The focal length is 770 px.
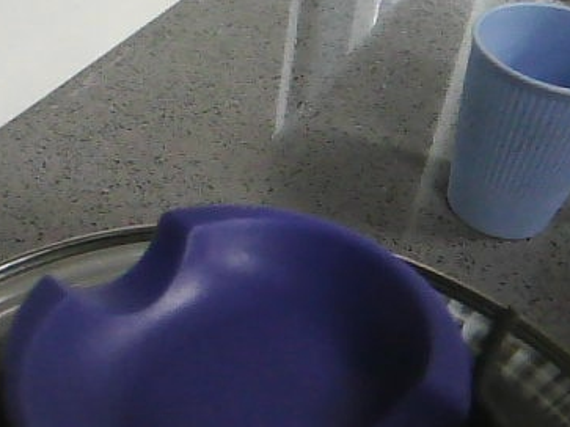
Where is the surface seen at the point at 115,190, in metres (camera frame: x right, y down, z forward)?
(-0.093, -0.012, 0.418)

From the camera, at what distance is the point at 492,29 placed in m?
0.399

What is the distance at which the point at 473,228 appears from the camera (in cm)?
43.1

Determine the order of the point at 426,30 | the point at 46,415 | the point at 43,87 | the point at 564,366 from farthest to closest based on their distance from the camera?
the point at 426,30 → the point at 43,87 → the point at 564,366 → the point at 46,415

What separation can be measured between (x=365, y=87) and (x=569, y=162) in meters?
0.173

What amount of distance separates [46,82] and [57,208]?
0.354ft

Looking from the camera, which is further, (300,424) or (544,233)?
(544,233)

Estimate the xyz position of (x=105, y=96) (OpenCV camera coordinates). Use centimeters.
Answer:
(-11.3, -7.3, 47.7)

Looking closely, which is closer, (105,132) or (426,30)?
(105,132)

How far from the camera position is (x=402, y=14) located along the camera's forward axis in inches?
23.53

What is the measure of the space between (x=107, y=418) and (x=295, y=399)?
23 mm

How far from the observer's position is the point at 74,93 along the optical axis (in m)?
0.474

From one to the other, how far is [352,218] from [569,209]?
0.125 metres

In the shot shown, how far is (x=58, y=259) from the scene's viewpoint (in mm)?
193

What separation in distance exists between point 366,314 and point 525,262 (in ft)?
1.079

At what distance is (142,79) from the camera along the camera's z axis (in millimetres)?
495

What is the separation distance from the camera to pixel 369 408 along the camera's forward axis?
9.9 centimetres

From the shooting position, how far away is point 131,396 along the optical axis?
3.80 inches

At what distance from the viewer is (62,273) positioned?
190mm

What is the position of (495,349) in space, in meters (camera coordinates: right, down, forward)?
(0.027, 0.018, 0.106)

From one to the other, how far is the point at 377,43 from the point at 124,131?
21.1 cm

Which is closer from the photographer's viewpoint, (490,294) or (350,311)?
(350,311)

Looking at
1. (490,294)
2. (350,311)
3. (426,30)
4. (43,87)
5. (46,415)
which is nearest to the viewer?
(46,415)
